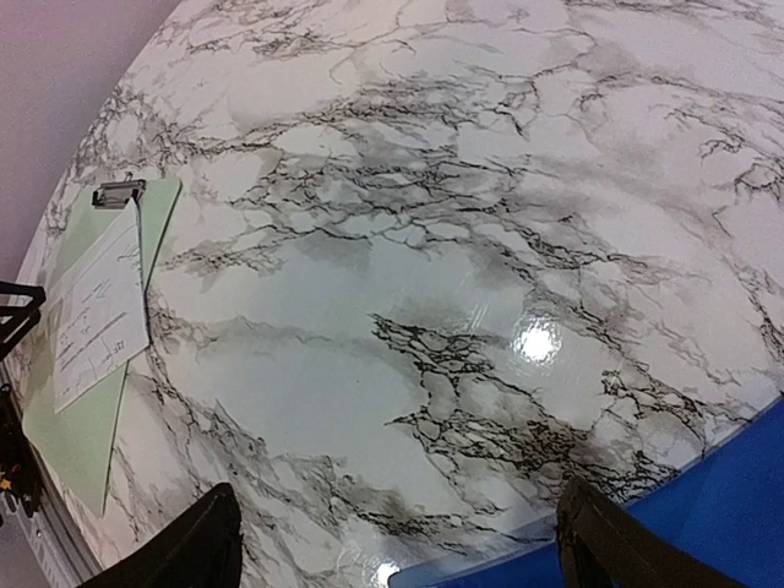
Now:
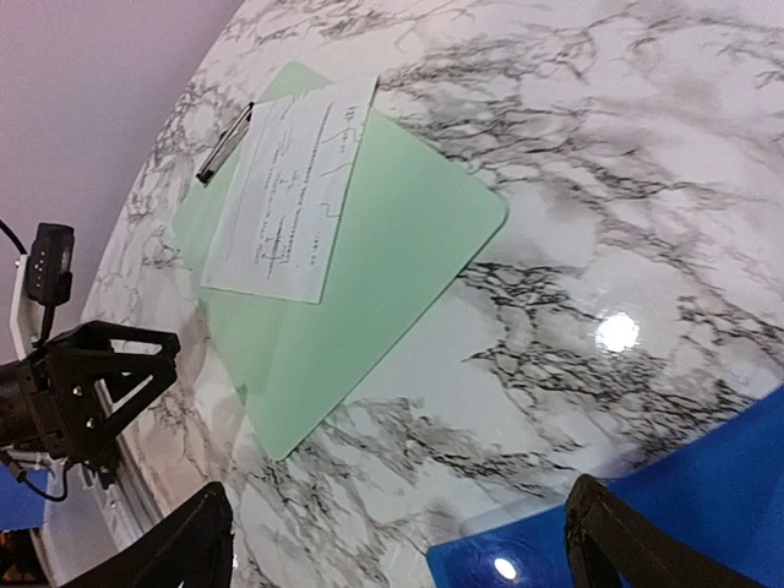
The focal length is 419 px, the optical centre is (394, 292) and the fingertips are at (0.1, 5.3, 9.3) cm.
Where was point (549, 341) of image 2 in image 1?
[472, 409]
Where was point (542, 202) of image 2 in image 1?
[470, 266]
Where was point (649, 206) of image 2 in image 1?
[581, 277]
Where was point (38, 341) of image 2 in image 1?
out of view
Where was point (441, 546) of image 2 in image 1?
out of view
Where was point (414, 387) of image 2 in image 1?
[337, 446]
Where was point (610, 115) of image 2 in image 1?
[548, 177]
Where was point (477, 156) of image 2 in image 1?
[405, 209]
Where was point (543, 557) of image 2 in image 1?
out of view
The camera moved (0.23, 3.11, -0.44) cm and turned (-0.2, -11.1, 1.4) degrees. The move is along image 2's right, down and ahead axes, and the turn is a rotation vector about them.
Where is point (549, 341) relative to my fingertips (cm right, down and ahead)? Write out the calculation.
Same point in image 1: (472, 409)
Lens distortion: small
With the camera's turn undone = (472, 409) rotated by (0.2, 11.1, -1.4) degrees = (563, 411)
Shift in y = 411 - 341 = 70 px
Pixels from centre = 411 - 292 = 119 px
Depth = (focal length · move down - pixels from centre · move ahead) / shift = (419 · 3.11 - 119 · (-0.44)) / 70 = (1303.09 - (-52.36)) / 70 = 1355.45 / 70 = 19.4 cm
Right of the camera ≈ 7.5 cm
Down from the camera ≈ 2.4 cm
From the fingertips = (right, down, depth) - fingertips = (7.5, 2.4, 19.4) - (0.1, 5.3, 9.3) = (7.4, -2.9, 10.1) cm
Would closing now pinch that exact spot? no
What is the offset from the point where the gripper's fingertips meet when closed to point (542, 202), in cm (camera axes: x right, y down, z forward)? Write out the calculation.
Same point in image 1: (470, 266)
Lens distortion: too large to triangulate
Estimated depth ≈ 20.5 cm
Right of the camera ≈ 7.7 cm
Down from the camera ≈ -4.7 cm
From the fingertips = (right, down, depth) - fingertips = (7.7, -4.7, 20.5) - (0.1, 5.3, 9.3) = (7.6, -10.0, 11.2) cm
Would closing now pinch that exact spot? no
